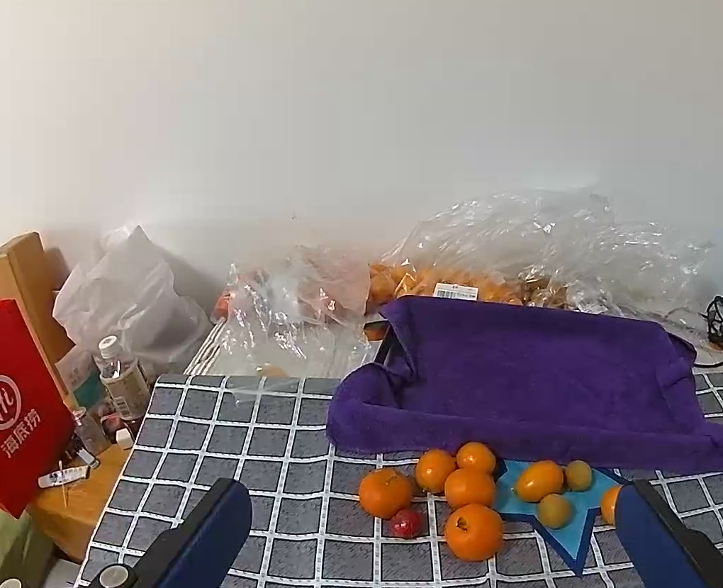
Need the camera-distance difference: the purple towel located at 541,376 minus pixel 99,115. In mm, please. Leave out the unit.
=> -197
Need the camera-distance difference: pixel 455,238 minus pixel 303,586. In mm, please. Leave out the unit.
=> 317
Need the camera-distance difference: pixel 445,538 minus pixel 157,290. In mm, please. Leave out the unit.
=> -319
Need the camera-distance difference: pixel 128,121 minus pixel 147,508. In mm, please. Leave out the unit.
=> 310
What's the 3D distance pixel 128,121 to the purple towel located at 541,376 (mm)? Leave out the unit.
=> 732
